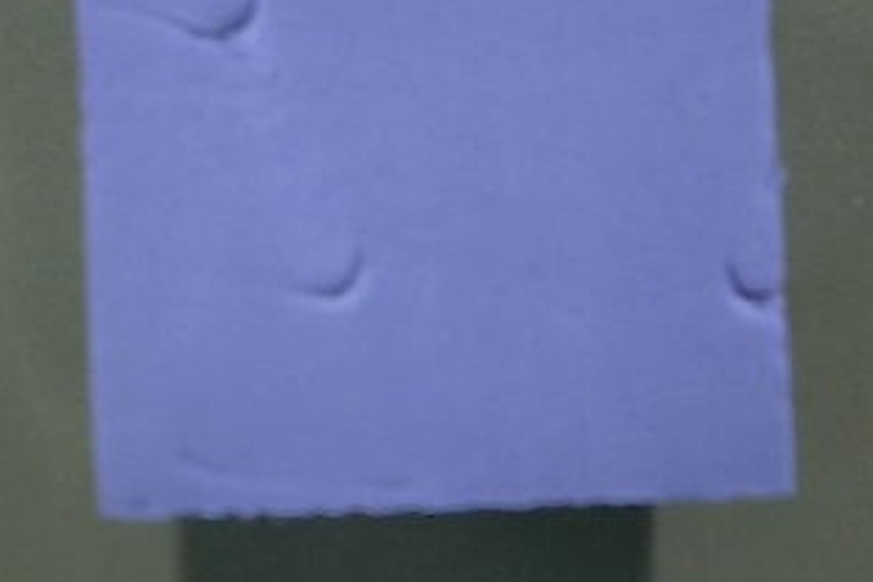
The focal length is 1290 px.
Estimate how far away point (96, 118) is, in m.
0.113
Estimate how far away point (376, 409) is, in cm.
11.2
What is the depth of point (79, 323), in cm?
17.4
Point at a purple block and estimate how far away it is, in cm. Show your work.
Pixel: (435, 183)
Opposite edges: (86, 179), (774, 151)
Span in the image = √((774 − 86)² + (179 − 151)²) = 689 px
Physical span ≈ 6.0 cm
Distance from the camera = focal length × physical span / span in the image = 1290 × 6.0 / 689 = 11.2 cm
